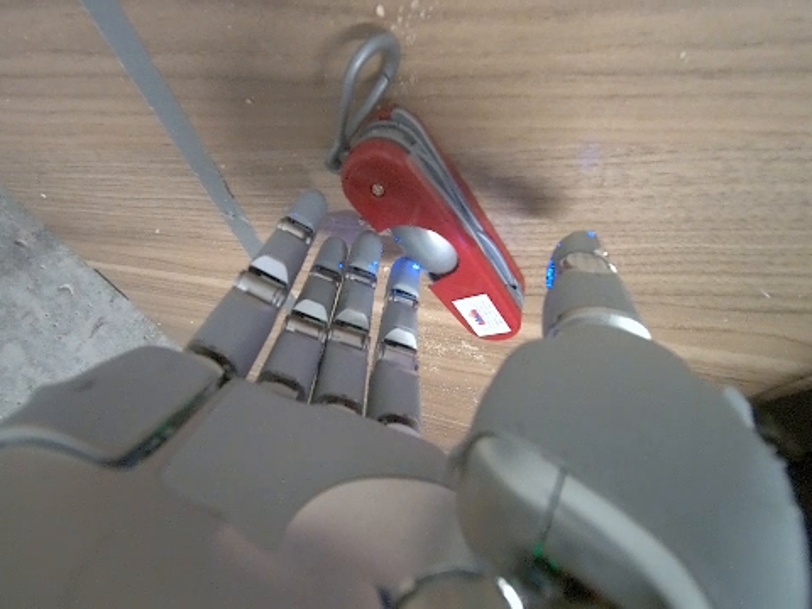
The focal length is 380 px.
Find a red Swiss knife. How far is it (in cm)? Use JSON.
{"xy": [406, 192], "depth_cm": 13.6}
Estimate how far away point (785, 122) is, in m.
0.11
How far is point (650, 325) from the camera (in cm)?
18.8
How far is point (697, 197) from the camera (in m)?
0.13
